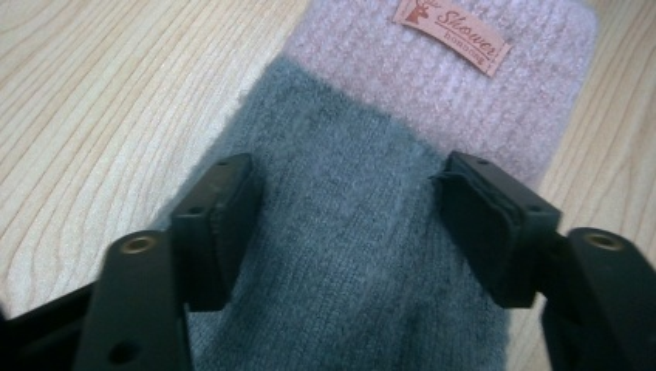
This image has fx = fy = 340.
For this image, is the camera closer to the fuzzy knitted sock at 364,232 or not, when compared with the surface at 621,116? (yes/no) yes
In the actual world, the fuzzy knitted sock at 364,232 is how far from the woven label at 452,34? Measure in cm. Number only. 7.3
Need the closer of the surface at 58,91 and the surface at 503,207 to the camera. surface at 503,207
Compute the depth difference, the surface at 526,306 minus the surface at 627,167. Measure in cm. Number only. -4.7
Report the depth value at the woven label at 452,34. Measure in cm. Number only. 11.1
